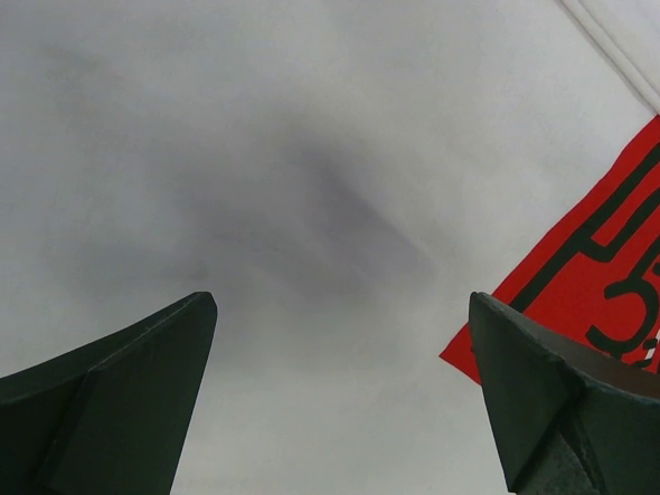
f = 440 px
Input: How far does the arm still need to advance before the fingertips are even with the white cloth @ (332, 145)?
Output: Approx. 2 in.
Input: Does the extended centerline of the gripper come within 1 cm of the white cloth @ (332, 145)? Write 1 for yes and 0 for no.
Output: 0
